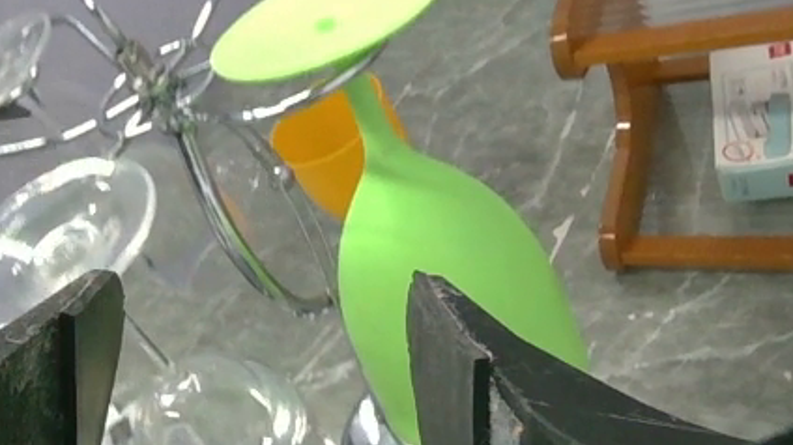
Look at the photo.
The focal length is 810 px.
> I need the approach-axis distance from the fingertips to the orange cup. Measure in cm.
roughly 25.8 cm
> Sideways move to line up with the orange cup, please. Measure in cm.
right 2.6 cm
